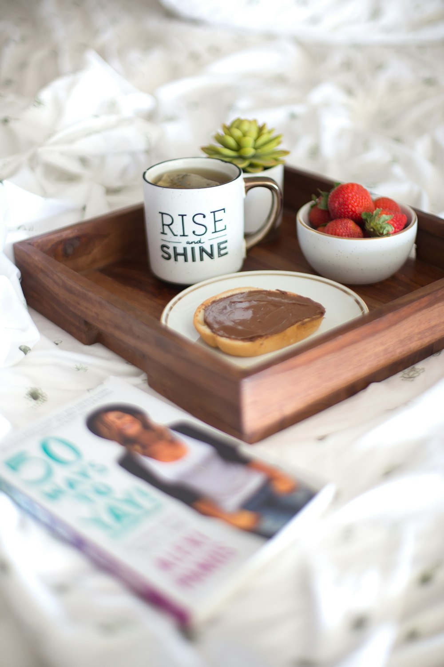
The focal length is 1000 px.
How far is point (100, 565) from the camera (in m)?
0.65
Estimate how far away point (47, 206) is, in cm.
97.5
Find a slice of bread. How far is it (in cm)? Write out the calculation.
Position in the image: (251, 329)
Edge pixels: (194, 324), (323, 315)
Size in pixels = sqrt((323 - 194)**2 + (324 - 315)**2) = 129 px
Real size ~ 10.1 cm
Depth = focal length * real size / size in pixels = 1000 * 10.1 / 129 = 78.3 cm
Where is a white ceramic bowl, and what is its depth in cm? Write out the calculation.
Position in the image: (354, 251)
Edge pixels: (300, 248), (409, 252)
Size in pixels = sqrt((409 - 300)**2 + (252 - 248)**2) = 109 px
Real size ~ 9.4 cm
Depth = focal length * real size / size in pixels = 1000 * 9.4 / 109 = 86.2 cm
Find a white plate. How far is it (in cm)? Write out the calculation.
Position in the image: (284, 281)
Edge pixels: (162, 313), (360, 299)
Size in pixels = sqrt((360 - 162)**2 + (313 - 299)**2) = 198 px
Real size ~ 16.5 cm
Depth = focal length * real size / size in pixels = 1000 * 16.5 / 198 = 83.3 cm
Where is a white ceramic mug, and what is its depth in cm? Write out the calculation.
Position in the image: (202, 220)
Edge pixels: (150, 259), (267, 177)
Size in pixels = sqrt((267 - 150)**2 + (259 - 177)**2) = 143 px
Real size ~ 12.3 cm
Depth = focal length * real size / size in pixels = 1000 * 12.3 / 143 = 86.0 cm
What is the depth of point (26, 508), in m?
0.69
